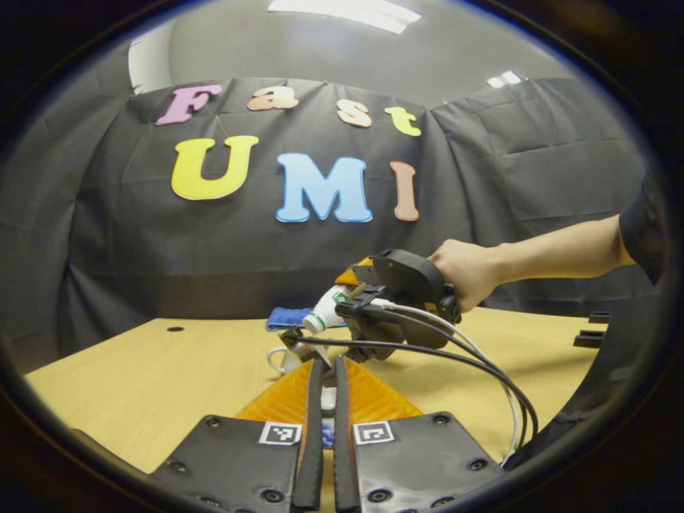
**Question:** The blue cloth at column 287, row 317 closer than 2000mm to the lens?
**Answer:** Yes

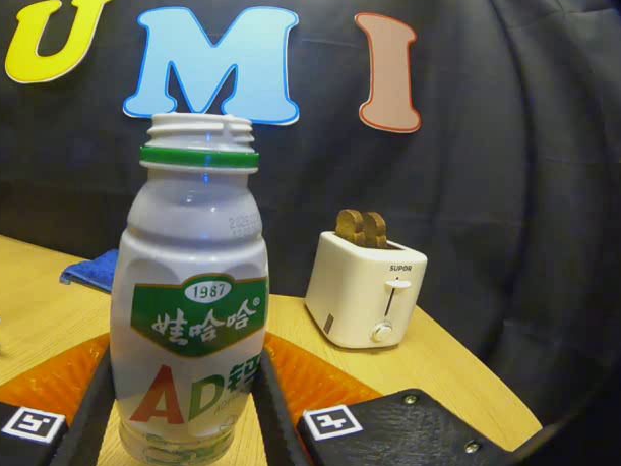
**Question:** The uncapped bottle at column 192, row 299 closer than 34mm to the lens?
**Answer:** No

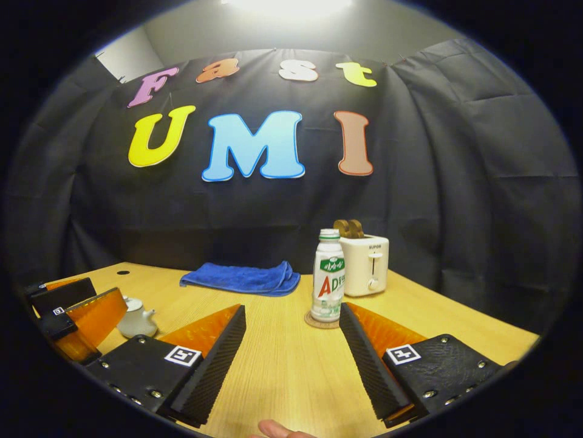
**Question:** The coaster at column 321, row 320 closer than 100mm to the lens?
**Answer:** No

